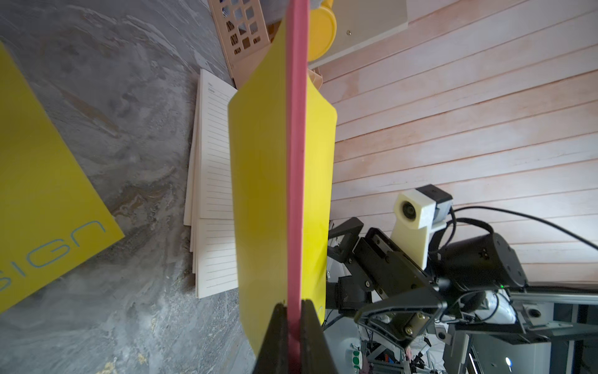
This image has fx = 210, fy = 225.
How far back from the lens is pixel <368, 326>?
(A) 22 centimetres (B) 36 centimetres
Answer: (A) 22 centimetres
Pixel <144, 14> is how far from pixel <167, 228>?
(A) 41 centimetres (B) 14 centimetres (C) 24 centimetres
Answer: (C) 24 centimetres
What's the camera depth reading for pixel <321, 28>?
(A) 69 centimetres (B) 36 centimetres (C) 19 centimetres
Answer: (B) 36 centimetres
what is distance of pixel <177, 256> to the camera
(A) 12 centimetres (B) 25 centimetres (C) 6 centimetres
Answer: (B) 25 centimetres
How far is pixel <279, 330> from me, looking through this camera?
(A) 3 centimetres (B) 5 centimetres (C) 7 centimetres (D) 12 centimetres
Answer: (C) 7 centimetres
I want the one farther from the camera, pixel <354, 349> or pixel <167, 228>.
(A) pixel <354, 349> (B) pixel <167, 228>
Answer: (A) pixel <354, 349>
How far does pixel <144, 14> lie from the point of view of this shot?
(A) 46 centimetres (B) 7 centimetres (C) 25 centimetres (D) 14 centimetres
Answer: (C) 25 centimetres
